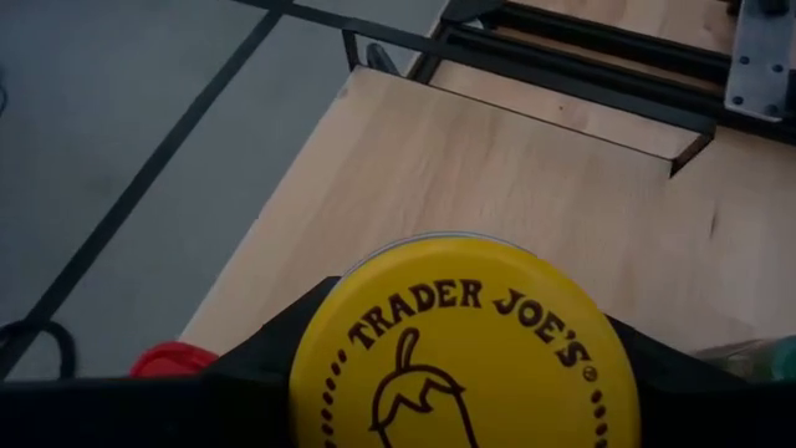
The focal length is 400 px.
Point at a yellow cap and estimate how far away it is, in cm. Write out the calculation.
Location: (460, 354)
Edge pixels: (301, 342), (620, 342)
Span in pixels = 620 - 301 = 319 px
Real span: about 4.2 cm
Depth = focal length * real span / span in pixels = 400 * 4.2 / 319 = 5.3 cm
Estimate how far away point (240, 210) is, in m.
1.26
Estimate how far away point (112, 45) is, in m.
1.63
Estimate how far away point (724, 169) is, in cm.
37.6
